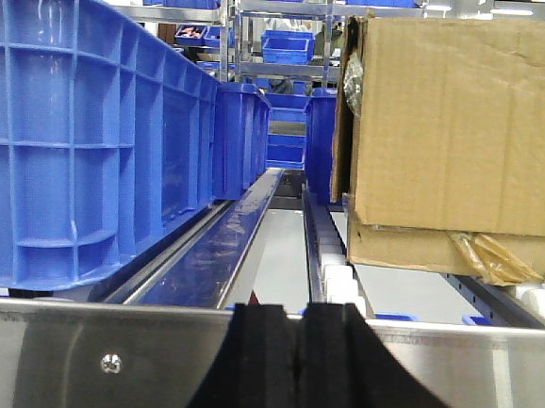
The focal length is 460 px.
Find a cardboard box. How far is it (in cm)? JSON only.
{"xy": [465, 160], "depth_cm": 34.9}
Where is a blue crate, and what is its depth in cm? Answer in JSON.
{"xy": [102, 146], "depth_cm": 28.0}
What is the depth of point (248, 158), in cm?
72.5
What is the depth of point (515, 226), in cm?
35.4
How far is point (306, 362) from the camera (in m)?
0.09
